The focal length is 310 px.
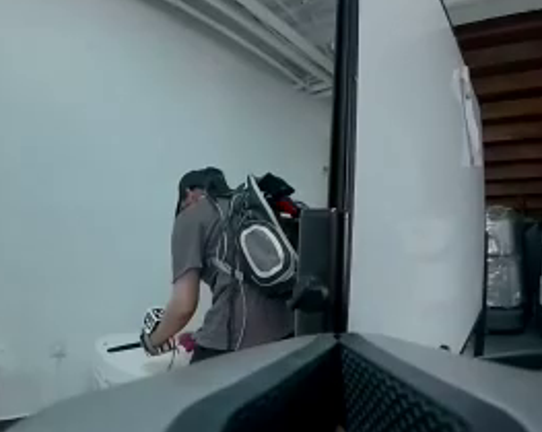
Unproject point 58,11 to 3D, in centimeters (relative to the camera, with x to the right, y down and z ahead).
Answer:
(-138.4, -121.5, 155.7)

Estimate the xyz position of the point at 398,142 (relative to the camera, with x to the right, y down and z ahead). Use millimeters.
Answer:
(141, -80, 319)

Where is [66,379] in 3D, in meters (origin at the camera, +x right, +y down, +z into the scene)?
(-1.169, 0.939, 1.585)

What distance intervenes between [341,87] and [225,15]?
2447 millimetres

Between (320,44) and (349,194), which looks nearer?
(349,194)

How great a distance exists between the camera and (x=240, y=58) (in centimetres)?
272.8

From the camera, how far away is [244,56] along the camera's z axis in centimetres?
276.1

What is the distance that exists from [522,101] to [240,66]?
105.12 inches

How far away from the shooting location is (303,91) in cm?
340.5

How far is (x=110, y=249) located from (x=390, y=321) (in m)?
1.979

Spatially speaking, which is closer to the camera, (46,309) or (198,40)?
(46,309)

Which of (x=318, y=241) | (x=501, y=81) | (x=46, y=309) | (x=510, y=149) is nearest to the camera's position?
(x=318, y=241)

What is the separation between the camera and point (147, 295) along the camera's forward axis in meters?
2.098

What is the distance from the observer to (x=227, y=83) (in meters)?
2.621

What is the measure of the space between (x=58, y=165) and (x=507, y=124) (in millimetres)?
3598

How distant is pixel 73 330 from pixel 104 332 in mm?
197

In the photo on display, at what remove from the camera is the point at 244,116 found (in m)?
2.763

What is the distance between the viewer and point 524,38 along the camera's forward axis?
5.628 feet

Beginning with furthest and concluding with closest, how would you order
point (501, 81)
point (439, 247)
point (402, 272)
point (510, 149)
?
point (510, 149), point (501, 81), point (439, 247), point (402, 272)

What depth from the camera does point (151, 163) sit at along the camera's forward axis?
214.5 cm

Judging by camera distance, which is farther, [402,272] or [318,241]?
[402,272]

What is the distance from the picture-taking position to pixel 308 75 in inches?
121.40

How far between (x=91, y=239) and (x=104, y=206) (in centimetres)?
21.5
